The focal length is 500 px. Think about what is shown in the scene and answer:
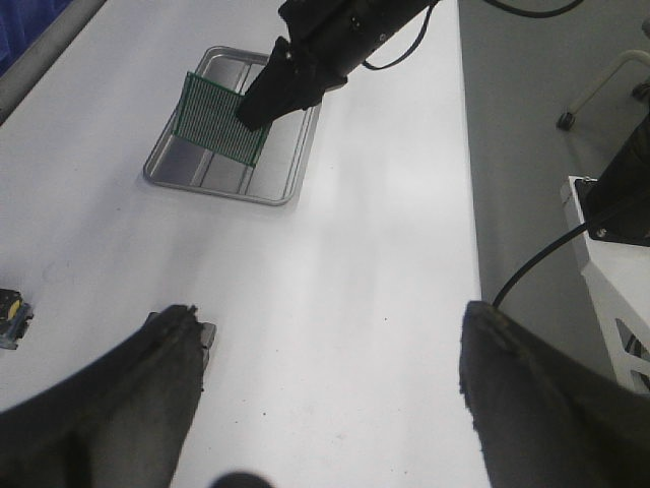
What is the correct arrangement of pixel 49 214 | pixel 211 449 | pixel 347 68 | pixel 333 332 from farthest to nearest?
pixel 49 214
pixel 333 332
pixel 347 68
pixel 211 449

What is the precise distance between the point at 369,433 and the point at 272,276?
14.9 centimetres

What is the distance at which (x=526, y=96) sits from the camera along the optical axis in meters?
1.97

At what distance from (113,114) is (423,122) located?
34.6 centimetres

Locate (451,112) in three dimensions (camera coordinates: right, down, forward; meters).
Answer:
(0.152, -0.132, 0.603)

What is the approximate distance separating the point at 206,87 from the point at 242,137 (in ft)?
0.17

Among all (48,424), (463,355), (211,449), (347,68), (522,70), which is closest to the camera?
(48,424)

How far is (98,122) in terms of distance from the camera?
1.733 feet

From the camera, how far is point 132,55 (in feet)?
1.99

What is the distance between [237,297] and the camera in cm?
41.6

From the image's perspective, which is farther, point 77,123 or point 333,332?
point 77,123

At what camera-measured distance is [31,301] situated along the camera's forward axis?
1.294 ft

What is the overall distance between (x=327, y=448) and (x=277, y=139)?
12.45 inches

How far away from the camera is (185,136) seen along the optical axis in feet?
1.34

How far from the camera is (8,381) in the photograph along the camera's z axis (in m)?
0.35

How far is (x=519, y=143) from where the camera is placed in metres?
1.79

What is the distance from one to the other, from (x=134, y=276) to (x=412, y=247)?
0.25 meters

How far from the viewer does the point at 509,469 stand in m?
0.09

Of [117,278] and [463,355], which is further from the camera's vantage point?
[117,278]

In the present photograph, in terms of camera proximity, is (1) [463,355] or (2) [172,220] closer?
(1) [463,355]

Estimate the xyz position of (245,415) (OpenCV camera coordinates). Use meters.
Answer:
(-0.057, 0.138, 0.357)

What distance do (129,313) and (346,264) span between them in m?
0.18

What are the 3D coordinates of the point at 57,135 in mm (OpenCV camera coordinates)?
(-272, -87, 509)
